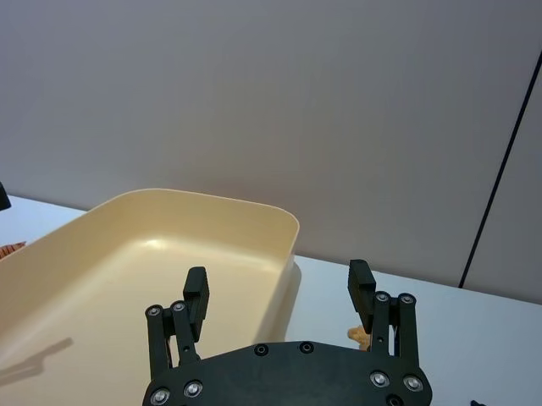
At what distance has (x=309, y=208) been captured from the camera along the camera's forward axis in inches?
17.84

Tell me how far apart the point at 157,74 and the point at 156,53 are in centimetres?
2.4

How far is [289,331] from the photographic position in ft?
1.144

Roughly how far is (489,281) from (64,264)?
1.699ft

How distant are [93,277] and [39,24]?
13.78 inches

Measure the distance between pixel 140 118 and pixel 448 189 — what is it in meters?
0.416

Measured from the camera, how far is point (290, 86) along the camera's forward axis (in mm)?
397

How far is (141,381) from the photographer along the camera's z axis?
29.4 centimetres

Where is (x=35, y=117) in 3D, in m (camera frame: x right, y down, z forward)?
(-0.369, -0.133, 0.514)

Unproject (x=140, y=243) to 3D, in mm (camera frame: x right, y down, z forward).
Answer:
(-187, 57, 467)

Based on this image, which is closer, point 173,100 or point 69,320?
point 69,320

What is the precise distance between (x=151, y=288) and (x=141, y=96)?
25.5 cm

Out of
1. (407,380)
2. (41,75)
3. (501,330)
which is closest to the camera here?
(407,380)

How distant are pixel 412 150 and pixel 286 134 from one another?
0.500 feet

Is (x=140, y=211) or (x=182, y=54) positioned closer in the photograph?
(x=182, y=54)

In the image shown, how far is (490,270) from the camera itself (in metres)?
0.420

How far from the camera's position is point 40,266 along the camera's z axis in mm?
342

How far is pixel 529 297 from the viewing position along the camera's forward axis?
1.384ft

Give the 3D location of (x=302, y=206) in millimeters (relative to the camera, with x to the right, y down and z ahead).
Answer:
(41, 5, 455)

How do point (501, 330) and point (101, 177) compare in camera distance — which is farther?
point (101, 177)

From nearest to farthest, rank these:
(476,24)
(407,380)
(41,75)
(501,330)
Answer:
(407,380), (476,24), (501,330), (41,75)

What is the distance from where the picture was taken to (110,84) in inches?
17.94

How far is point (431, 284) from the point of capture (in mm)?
436
